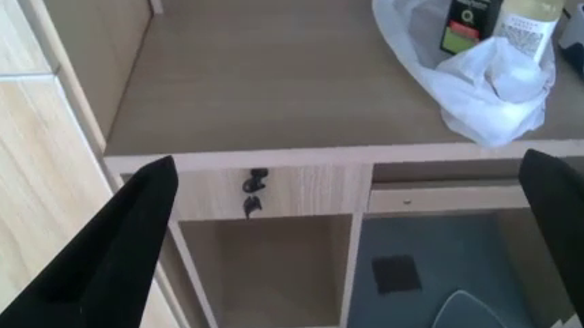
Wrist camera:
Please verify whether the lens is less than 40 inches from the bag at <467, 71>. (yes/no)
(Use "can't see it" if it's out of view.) Yes
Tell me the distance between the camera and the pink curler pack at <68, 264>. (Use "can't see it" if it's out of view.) can't see it
